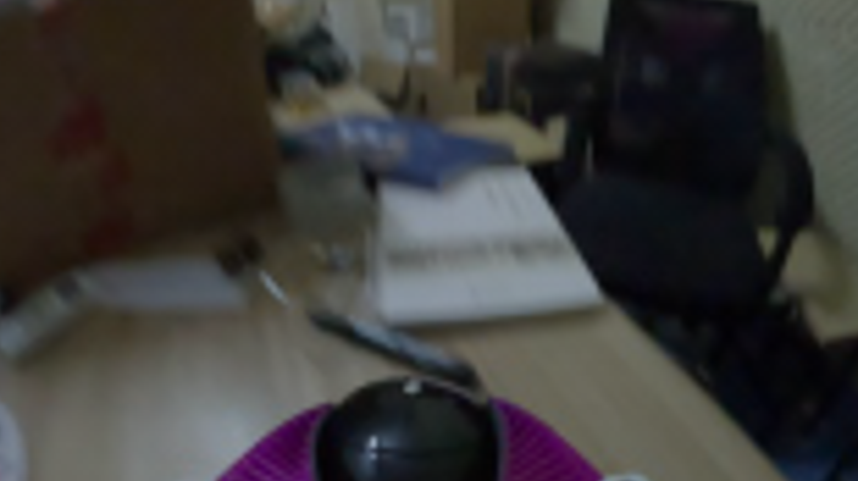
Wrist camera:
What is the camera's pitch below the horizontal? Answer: roughly 32 deg
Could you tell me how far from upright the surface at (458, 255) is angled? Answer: roughly 89 deg
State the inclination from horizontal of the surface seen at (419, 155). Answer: roughly 5 deg
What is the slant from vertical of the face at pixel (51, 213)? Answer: roughly 3 deg
